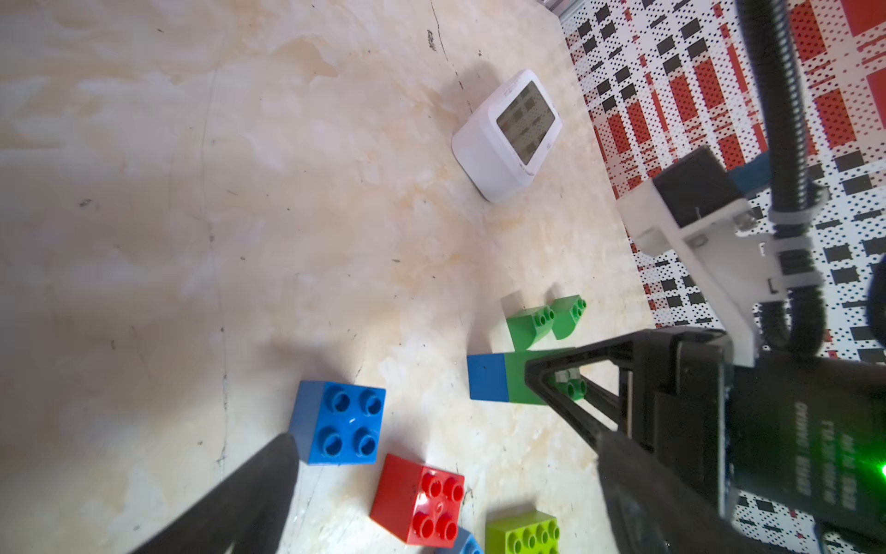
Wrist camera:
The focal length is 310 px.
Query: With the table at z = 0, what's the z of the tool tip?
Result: I'd estimate 11 cm.
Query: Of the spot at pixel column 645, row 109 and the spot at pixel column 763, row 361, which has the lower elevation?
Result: It's the spot at pixel column 645, row 109.
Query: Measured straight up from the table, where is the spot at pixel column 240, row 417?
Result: It's 0 cm up.
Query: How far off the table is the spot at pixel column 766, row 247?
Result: It's 18 cm up.
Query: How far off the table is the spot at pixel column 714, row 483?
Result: Its height is 15 cm.
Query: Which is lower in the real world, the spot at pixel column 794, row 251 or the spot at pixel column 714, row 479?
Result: The spot at pixel column 714, row 479 is lower.
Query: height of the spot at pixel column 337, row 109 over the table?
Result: Its height is 0 cm.
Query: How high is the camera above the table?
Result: The camera is at 19 cm.
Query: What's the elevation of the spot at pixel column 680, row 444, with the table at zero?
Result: Its height is 14 cm.
